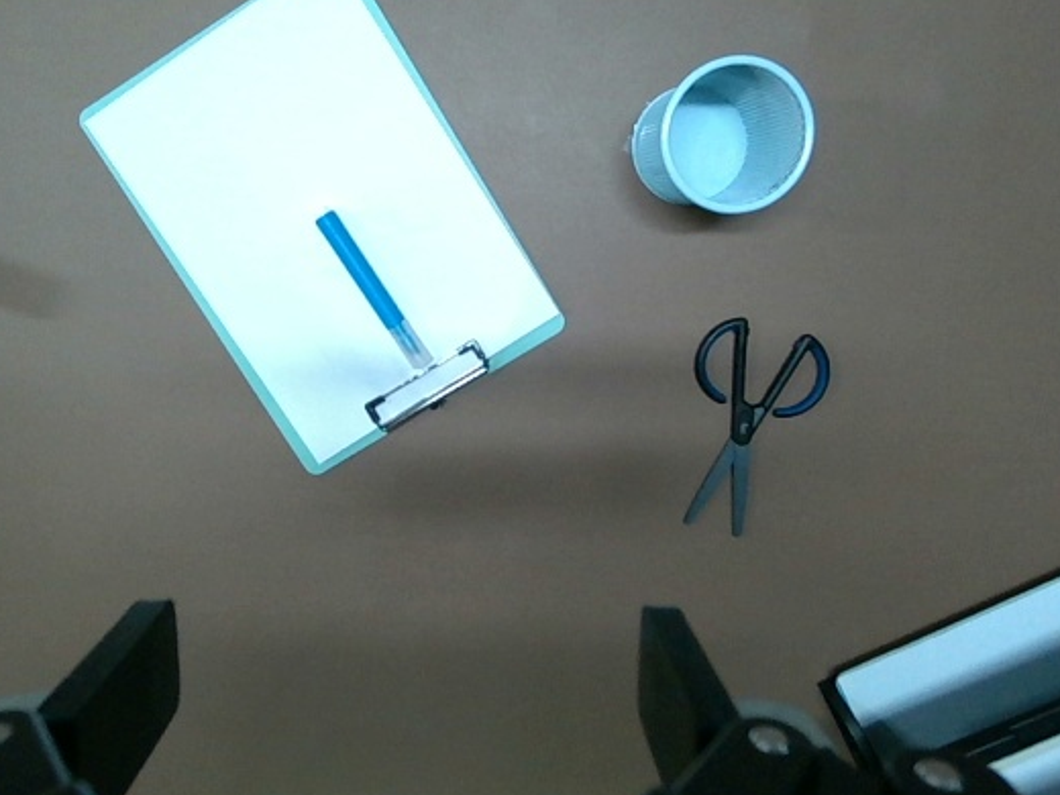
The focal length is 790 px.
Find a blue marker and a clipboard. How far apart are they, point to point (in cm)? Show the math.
Blue marker: pixel (333, 229), depth: about 55.0 cm
Clipboard: pixel (292, 113), depth: about 55.3 cm
Gap in the image plane: about 8.8 cm
Depth gap = 55.3 - 55.0 = 0.3 cm
Straight-line distance = sqrt(gap in the image plane^2 + depth gap^2) = sqrt(8.8^2 + 0.3^2) = 8.8 cm
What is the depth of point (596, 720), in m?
0.62
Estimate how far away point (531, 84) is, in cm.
55.0
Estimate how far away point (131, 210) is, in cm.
56.6
